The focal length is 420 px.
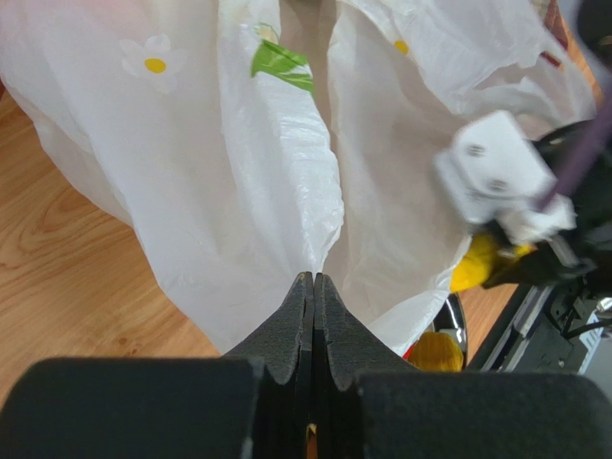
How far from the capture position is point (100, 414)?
0.032m

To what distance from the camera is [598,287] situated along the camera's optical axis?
52.0cm

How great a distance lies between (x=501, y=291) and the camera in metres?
0.481

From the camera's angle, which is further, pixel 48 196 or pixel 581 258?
pixel 48 196

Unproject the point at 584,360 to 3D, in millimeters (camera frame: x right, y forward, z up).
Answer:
(370, 534, -174)

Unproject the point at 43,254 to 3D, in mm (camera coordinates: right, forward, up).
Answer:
(-180, 286, -17)

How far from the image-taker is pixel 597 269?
1.708 feet

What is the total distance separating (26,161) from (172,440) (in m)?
0.319

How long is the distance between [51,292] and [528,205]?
11.73 inches

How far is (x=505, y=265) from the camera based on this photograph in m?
0.283

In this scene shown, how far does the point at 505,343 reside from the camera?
0.485 m

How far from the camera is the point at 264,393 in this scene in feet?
0.126

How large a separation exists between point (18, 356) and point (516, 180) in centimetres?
31.8

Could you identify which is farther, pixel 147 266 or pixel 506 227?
pixel 147 266

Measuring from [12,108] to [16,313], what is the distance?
138 mm

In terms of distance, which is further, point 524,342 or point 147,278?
point 524,342

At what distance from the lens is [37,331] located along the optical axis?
280 millimetres

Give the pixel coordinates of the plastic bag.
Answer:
(218, 173)
